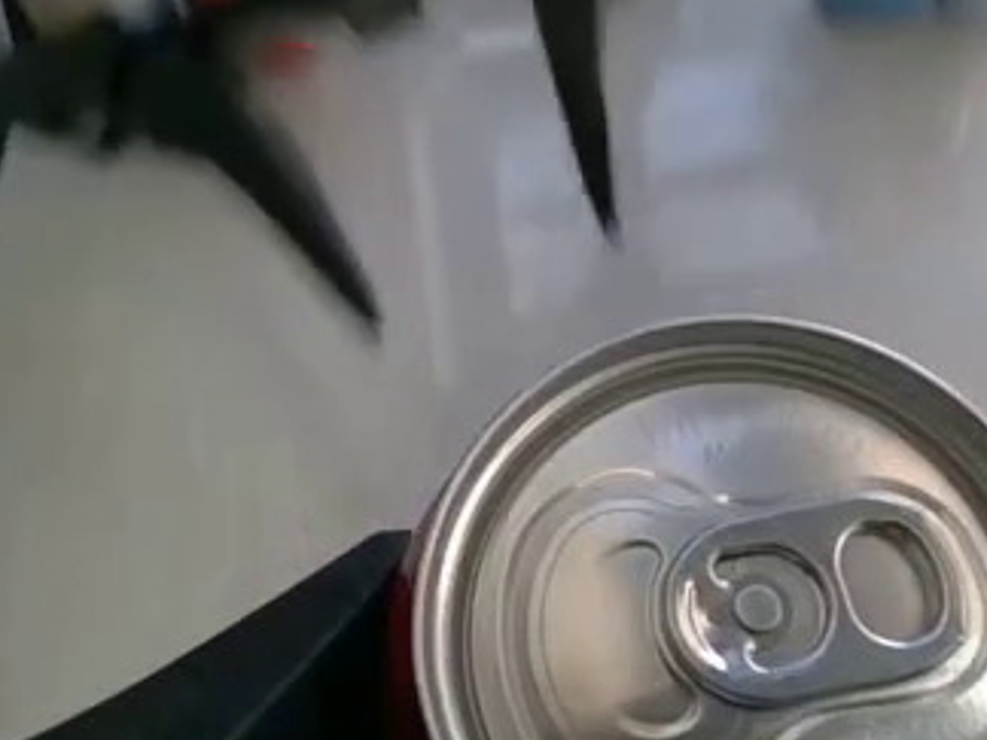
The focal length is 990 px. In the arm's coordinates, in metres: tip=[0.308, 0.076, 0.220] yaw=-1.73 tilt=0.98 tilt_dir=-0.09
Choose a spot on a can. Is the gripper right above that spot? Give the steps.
Can: pixel (744, 613)
Going straight down, the gripper lands at: (718, 572)
Offset right in the picture ≈ 0.002 m
Offset up in the picture ≈ -0.013 m
Picture right, in the arm's axes = (cos(yaw), sin(yaw)) = (cos(-1.73), sin(-1.73)) = (-0.159, -0.987)
Picture up, in the arm's axes = (-sin(yaw), cos(yaw)) = (0.987, -0.159)
Move = offset right * picture right + offset up * picture up = 0.002 * (-0.159, -0.987) + (-0.013) * (0.987, -0.159) = (-0.013, 0.000) m
New position = tip + move = (0.308, 0.076) + (-0.013, 0.000) = (0.295, 0.076) m
Length of the move = sqrt((-0.013)^2 + 0.000^2) = 0.013 m
Lined up (within 0.02 m)? 0.013 < 0.02, so yes
